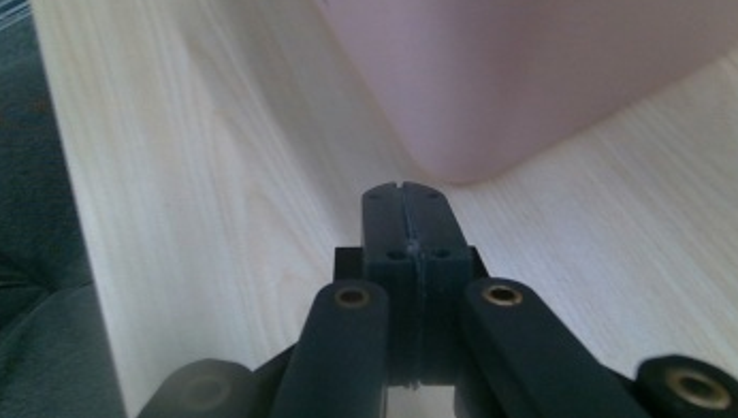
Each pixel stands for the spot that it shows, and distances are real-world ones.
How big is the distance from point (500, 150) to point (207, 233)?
0.116m

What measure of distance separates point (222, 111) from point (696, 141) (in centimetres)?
18.9

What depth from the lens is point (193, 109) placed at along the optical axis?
20.3cm

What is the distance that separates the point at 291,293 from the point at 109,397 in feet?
0.435

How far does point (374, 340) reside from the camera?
0.211ft

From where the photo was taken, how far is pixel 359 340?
64 mm

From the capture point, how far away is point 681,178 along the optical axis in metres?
0.170

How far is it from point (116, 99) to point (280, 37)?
0.268 feet

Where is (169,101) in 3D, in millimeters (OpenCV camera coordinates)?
(-91, -49, 207)

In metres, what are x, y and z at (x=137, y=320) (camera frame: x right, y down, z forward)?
(-0.089, 0.043, 0.176)

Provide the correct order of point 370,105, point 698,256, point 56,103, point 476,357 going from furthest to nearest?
point 56,103 > point 370,105 > point 698,256 > point 476,357

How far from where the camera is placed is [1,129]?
0.294 metres

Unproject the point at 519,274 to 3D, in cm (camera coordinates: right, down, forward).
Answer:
(5.3, 2.3, 16.7)

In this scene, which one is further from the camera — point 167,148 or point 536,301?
point 167,148

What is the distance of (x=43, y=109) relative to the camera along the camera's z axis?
0.982 feet

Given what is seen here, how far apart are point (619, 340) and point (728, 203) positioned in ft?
0.209

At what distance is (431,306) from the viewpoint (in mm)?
83

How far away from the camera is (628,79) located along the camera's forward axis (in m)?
0.158

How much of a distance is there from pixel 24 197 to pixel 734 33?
14.75 inches

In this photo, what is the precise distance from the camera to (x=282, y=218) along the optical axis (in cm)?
18.3

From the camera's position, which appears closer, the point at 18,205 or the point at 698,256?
the point at 698,256

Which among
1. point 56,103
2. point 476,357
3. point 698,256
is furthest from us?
point 56,103

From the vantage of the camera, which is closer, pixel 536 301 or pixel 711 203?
pixel 536 301
